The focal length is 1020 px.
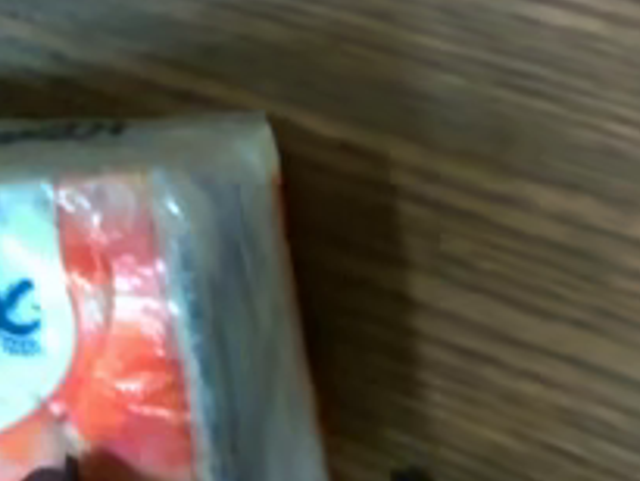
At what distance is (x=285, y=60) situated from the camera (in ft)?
0.324

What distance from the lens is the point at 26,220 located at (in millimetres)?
86

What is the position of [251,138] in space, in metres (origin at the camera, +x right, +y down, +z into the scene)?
(-0.007, -0.010, 0.097)

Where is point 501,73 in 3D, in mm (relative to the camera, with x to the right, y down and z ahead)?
(16, -15, 93)

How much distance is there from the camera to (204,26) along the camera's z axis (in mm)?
100

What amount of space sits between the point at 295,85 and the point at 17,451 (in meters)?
0.043

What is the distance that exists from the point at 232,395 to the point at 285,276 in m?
0.016

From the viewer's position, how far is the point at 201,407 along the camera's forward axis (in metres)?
0.088

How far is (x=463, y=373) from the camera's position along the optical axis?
0.343 feet

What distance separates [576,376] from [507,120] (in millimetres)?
26

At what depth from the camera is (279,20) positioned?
98 mm

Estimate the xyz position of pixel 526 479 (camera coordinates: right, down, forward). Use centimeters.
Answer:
(2.0, 2.4, 10.6)

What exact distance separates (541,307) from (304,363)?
0.024 metres

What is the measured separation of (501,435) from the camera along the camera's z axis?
0.346ft

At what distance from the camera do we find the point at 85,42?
10.5cm

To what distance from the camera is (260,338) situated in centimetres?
9.6
